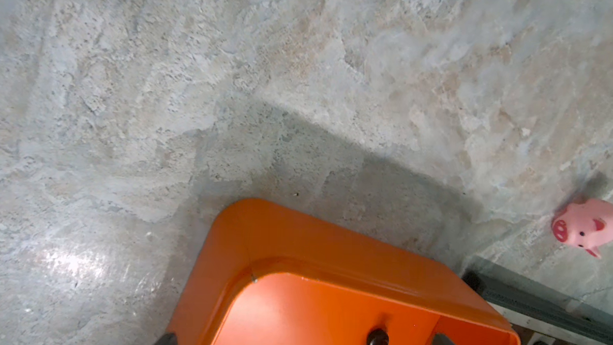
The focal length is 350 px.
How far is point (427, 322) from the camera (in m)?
0.255
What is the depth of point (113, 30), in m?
0.147
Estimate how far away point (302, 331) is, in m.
0.220
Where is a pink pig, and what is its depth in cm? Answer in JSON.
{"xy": [587, 224], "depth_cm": 25.4}
